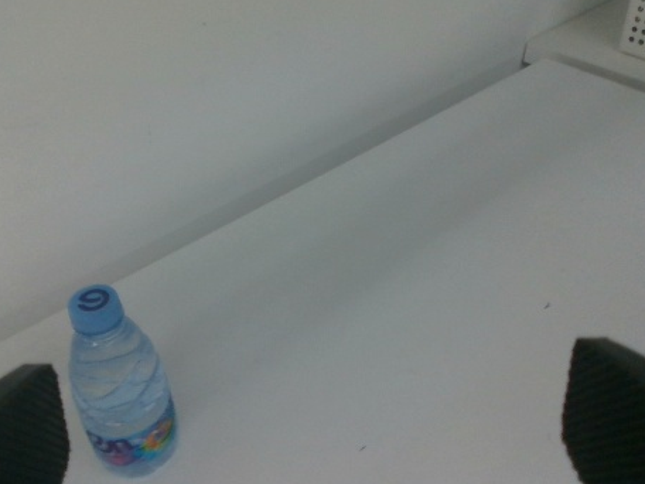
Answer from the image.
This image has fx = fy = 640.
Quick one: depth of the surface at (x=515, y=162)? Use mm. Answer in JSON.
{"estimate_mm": 784}
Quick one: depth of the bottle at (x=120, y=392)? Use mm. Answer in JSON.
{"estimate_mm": 416}
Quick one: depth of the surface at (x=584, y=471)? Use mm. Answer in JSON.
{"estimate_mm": 94}
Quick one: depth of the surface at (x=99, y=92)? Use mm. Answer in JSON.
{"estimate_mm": 588}
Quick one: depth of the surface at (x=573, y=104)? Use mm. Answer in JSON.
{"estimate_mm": 889}
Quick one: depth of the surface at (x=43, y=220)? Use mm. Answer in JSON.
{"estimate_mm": 615}
